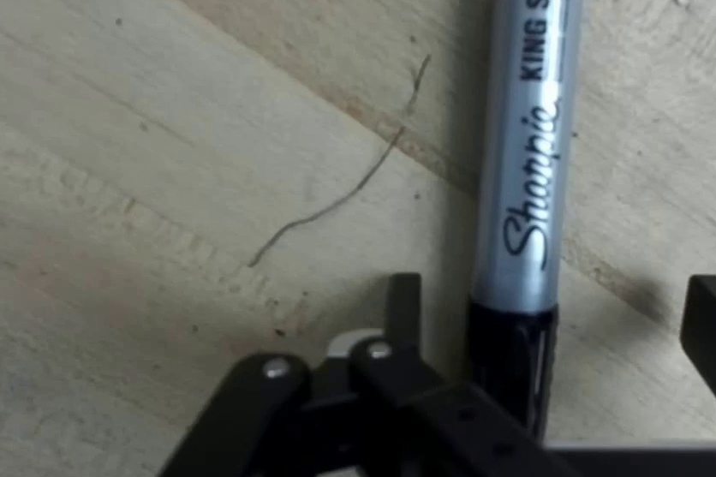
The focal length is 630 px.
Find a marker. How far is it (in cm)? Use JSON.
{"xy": [524, 137], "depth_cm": 14.1}
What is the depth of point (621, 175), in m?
0.167
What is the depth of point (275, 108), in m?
0.153
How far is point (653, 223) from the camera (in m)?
0.170
